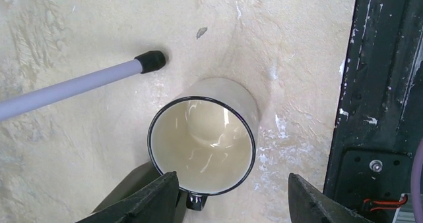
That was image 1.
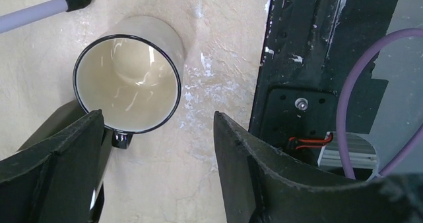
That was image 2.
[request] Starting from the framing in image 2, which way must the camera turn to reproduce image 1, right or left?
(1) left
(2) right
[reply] 1
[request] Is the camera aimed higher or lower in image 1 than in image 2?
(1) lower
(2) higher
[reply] 2
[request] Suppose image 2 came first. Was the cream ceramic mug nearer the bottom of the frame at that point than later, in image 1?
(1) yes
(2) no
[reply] 2
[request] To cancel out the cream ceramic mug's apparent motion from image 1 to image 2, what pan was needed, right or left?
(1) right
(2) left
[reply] 2
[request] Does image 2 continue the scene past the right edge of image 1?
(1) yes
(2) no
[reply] 1
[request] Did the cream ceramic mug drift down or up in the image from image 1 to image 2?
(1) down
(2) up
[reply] 2
